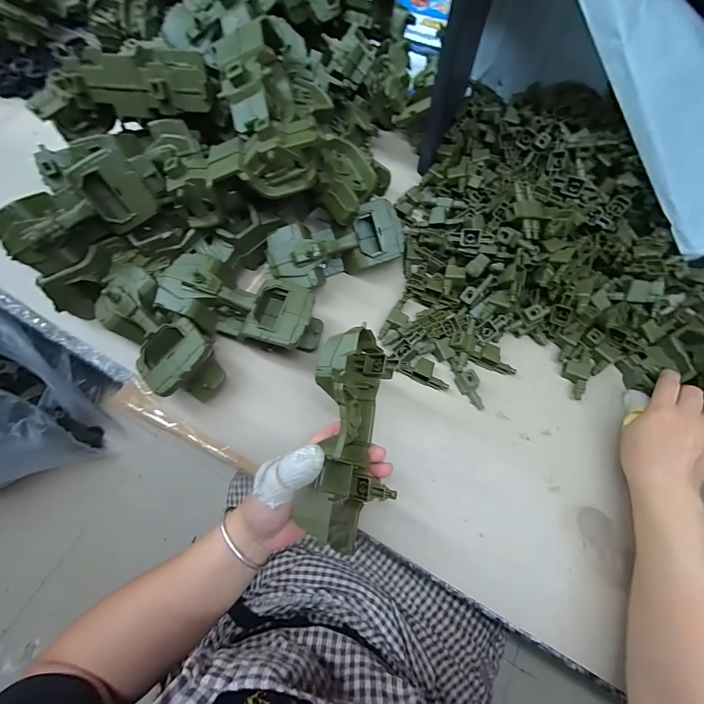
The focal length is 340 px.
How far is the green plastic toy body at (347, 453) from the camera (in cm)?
29.8
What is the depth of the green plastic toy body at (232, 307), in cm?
40.6
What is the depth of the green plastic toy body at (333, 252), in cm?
44.8
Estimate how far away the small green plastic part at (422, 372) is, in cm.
41.0
